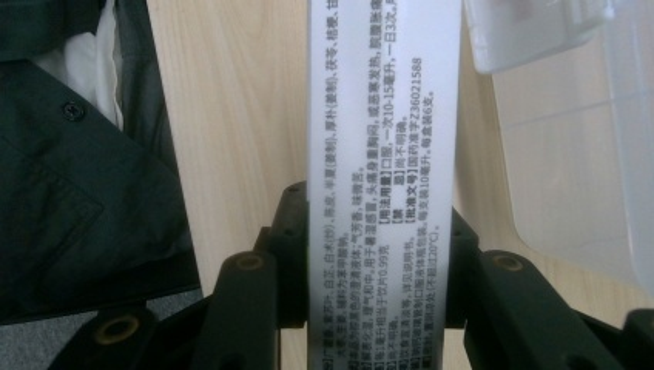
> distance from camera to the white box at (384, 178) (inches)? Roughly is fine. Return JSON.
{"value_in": 3}
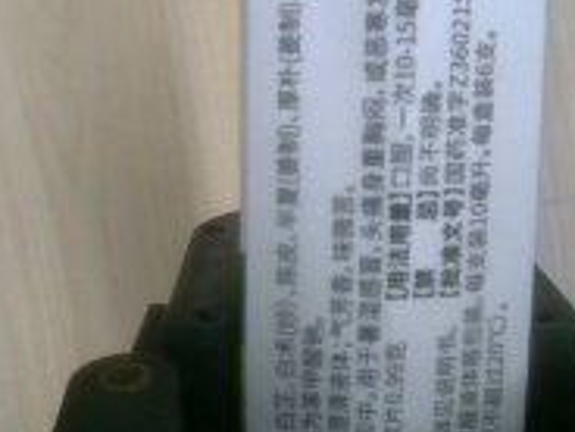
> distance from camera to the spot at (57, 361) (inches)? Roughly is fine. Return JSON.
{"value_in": 11}
